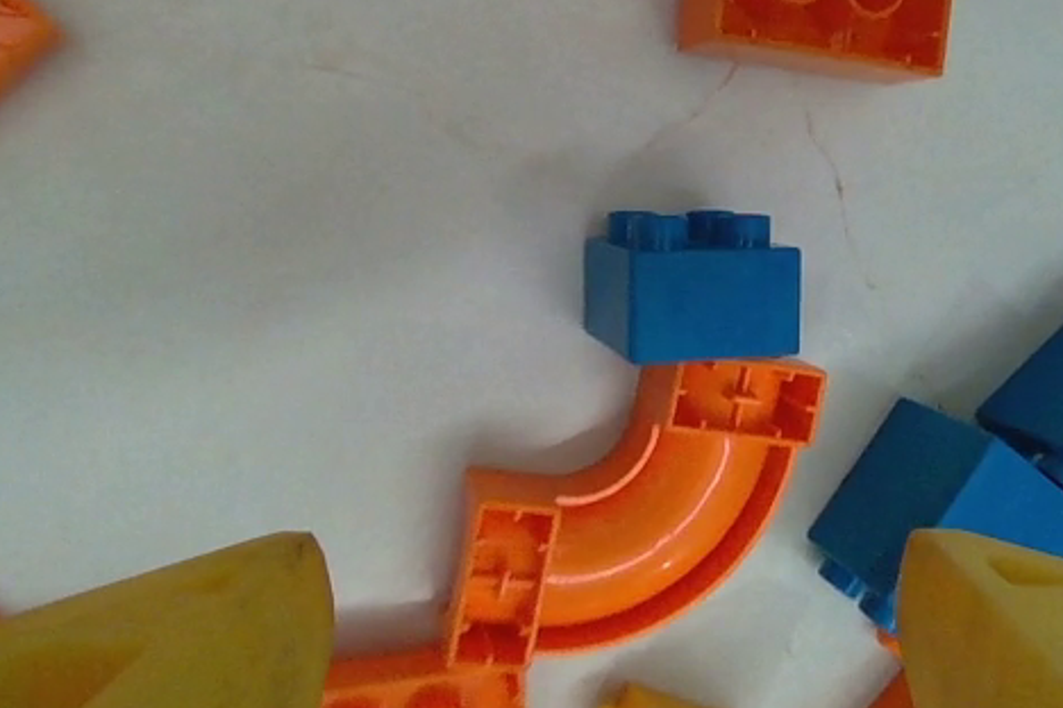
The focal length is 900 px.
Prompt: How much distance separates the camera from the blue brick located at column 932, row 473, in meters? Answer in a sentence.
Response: The z-distance from the camera to the blue brick located at column 932, row 473 is 0.179 m.

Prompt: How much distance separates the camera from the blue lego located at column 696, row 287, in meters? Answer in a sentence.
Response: The z-distance from the camera to the blue lego located at column 696, row 287 is 0.151 m.

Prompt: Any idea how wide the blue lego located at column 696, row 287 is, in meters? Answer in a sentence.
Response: The real-world width of the blue lego located at column 696, row 287 is close to 0.041 m.

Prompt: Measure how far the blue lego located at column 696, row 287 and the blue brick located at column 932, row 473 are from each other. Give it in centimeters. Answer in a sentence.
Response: In the real scene, the blue lego located at column 696, row 287 and the blue brick located at column 932, row 473 are separated by 6.9 cm, point to point.

